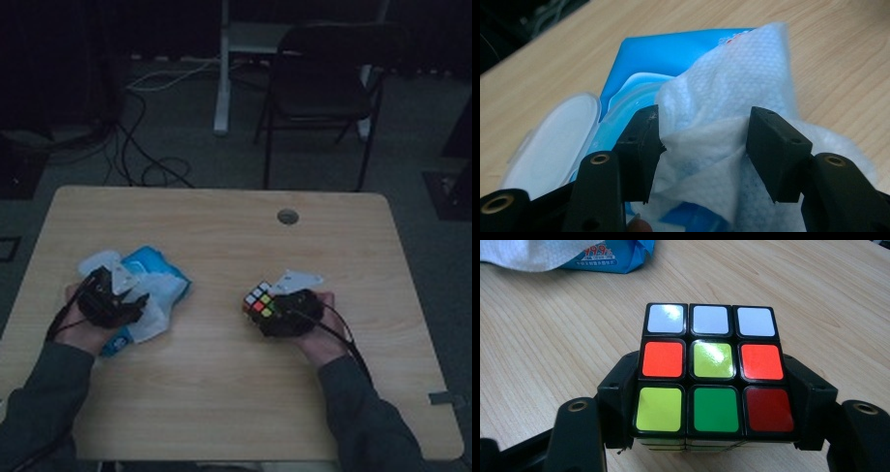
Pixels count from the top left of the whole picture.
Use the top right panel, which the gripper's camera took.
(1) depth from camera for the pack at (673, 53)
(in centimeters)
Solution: 14.1 centimeters
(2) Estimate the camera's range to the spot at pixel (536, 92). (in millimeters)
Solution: 266 millimeters
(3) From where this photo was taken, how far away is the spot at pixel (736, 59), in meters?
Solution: 0.118 meters
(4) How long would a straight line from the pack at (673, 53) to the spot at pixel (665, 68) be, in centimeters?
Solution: 1.4 centimeters
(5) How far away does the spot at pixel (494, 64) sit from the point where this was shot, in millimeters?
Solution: 972 millimeters
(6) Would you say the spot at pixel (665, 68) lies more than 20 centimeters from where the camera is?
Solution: no
